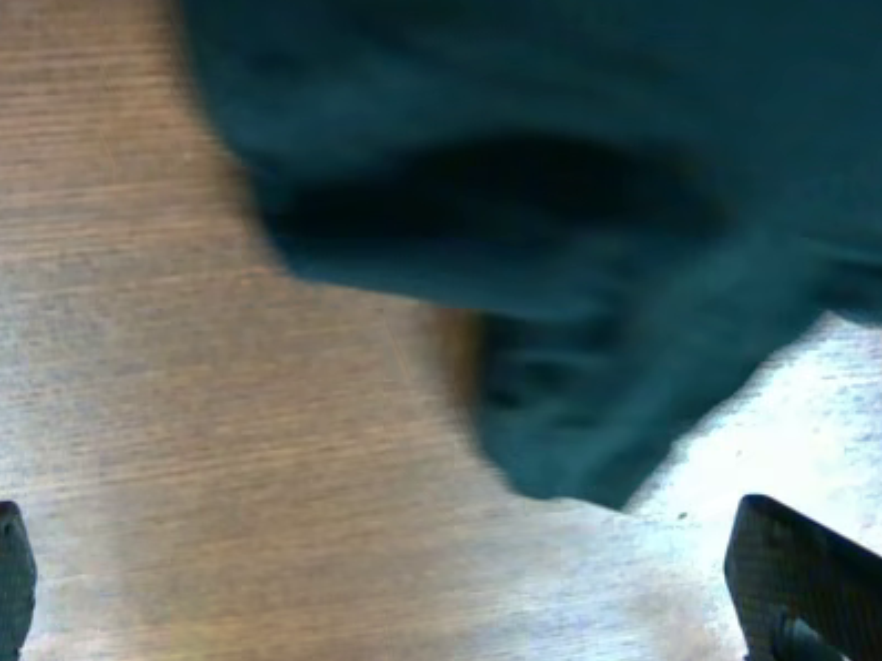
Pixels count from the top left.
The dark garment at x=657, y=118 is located 128 mm from the end effector's fingertips.
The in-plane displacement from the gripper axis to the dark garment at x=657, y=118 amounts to 67 mm to the right and 31 mm up.
